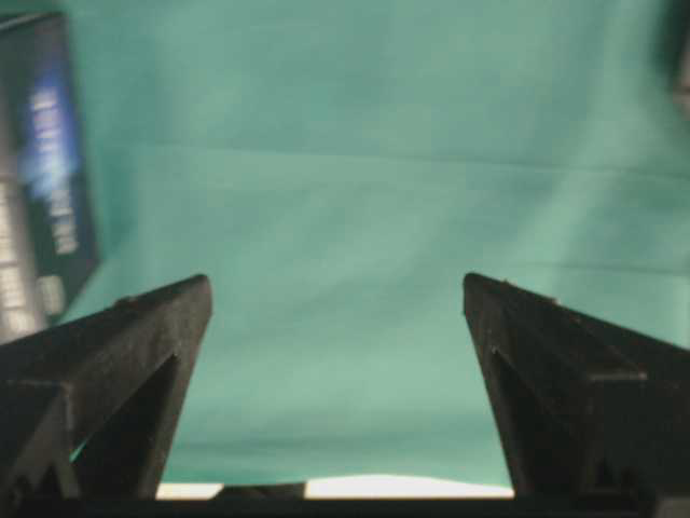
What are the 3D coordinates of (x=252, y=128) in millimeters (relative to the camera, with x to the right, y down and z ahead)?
(-48, -76, 379)

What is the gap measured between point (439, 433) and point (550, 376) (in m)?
0.37

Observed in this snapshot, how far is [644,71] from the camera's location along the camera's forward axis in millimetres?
363

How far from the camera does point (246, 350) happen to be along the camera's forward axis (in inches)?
17.34

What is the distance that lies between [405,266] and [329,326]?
0.06 meters

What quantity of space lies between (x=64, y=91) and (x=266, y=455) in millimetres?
265

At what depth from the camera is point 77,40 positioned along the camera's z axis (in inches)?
14.13

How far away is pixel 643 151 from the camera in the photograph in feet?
1.25

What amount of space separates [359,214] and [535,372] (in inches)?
11.35

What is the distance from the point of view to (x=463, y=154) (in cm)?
38.4

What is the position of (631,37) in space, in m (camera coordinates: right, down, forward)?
(0.148, -0.118, 0.356)

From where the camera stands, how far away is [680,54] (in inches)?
14.11

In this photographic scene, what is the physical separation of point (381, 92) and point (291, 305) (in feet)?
0.45

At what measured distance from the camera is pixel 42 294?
1.094ft

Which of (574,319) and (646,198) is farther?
(646,198)

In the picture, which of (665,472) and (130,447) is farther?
(130,447)

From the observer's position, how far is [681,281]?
1.351 feet

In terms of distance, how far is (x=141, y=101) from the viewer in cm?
37.3

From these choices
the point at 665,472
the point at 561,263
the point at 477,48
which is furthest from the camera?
the point at 561,263

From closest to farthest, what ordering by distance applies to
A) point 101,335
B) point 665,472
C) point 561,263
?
point 665,472, point 101,335, point 561,263

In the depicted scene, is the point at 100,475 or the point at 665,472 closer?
the point at 665,472

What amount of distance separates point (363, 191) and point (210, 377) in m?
0.16

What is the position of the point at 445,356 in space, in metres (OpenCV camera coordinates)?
(0.066, 0.055, 0.439)
